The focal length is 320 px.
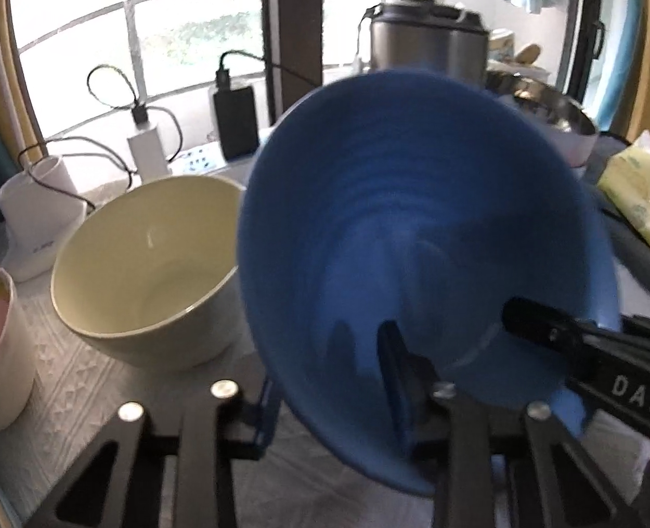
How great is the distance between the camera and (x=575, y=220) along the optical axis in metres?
0.127

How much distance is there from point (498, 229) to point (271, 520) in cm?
18.7

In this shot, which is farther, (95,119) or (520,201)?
(95,119)

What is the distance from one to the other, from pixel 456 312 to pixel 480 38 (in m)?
0.172

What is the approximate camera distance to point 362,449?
7.4 cm

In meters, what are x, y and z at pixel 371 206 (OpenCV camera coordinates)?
(0.023, -0.029, 0.158)

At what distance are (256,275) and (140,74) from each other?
186.4 centimetres

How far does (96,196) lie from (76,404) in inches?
9.14

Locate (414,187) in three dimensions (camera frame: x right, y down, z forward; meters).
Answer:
(0.047, -0.040, 0.160)

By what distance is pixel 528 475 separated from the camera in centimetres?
4.9

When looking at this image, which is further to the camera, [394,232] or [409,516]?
[394,232]

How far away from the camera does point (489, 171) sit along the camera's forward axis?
150 millimetres

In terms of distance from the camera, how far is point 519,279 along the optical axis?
152mm

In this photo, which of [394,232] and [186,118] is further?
[186,118]

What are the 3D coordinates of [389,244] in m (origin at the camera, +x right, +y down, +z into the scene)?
(0.033, -0.010, 0.163)

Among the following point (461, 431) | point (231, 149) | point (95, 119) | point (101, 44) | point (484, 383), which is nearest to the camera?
point (461, 431)

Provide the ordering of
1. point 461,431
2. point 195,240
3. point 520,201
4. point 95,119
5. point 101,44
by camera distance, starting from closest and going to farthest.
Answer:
point 461,431, point 520,201, point 195,240, point 101,44, point 95,119

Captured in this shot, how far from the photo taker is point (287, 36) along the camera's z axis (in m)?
0.336

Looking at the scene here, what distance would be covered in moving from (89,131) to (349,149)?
6.294 ft

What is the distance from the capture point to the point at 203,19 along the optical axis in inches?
49.34

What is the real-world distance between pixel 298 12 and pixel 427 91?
1.047ft

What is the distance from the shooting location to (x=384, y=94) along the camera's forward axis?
12.3 centimetres

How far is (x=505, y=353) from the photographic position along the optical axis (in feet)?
0.446
